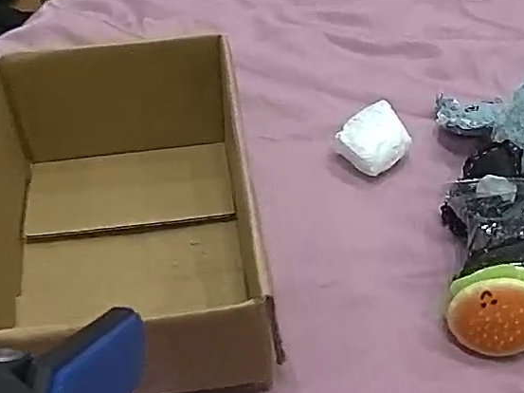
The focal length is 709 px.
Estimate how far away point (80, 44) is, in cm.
52.2
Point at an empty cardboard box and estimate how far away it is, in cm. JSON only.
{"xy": [114, 236], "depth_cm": 42.0}
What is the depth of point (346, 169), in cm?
47.6
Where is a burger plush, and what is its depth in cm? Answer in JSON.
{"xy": [498, 310], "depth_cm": 36.0}
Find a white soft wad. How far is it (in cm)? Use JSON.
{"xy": [373, 137], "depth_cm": 46.4}
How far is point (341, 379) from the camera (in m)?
0.367
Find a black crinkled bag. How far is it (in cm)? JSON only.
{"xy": [493, 208], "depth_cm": 40.7}
